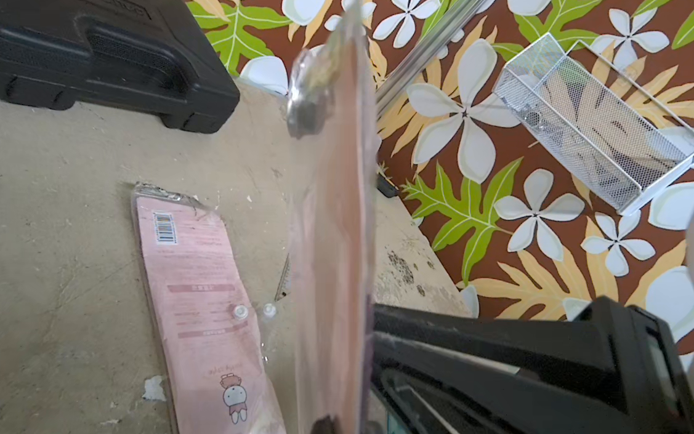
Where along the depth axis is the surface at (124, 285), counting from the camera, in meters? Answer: 0.304 m.
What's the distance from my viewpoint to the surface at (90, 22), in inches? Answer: 13.9 in.
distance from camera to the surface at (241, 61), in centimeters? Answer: 66.9 cm.
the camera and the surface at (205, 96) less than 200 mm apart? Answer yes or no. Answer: No.
